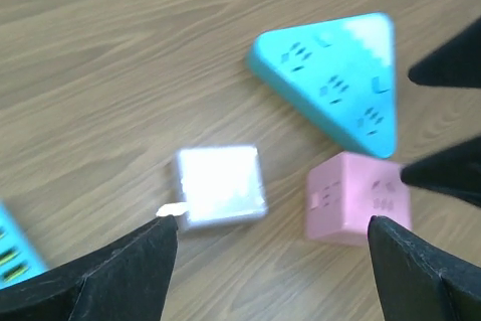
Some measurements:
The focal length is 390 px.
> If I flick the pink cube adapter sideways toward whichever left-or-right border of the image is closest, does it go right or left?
Right.
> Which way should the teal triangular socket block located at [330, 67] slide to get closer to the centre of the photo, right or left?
Left.
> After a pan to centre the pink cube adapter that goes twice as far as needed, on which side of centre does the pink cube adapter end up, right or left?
Left.
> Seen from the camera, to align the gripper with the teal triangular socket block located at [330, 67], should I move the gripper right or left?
Right.
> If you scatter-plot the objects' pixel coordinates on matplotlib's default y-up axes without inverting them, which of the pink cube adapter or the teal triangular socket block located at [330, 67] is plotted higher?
The pink cube adapter.
